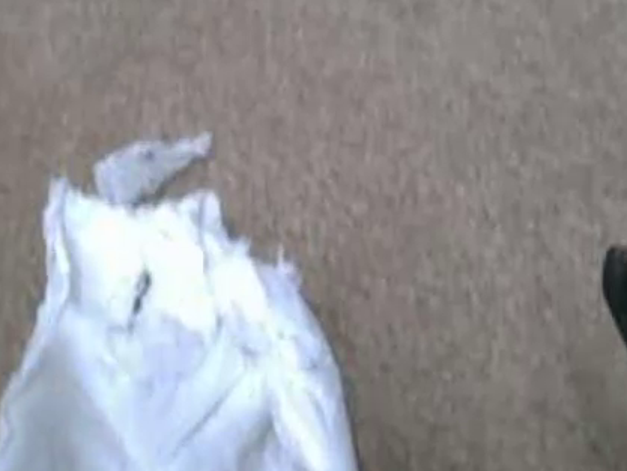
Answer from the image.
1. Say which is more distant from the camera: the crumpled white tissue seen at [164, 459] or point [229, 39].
Point [229, 39]
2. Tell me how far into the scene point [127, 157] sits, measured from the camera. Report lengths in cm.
17.6 centimetres
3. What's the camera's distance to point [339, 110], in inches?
7.9 inches
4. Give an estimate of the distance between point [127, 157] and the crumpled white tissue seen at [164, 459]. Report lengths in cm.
6.6 centimetres
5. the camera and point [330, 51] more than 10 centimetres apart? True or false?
True
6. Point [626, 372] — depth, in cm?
18.0 centimetres
